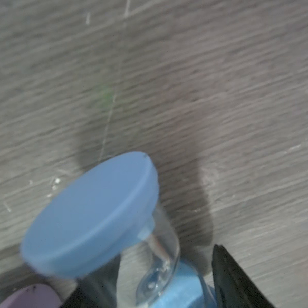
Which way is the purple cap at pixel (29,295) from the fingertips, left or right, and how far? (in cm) It's 7.4 cm to the left.
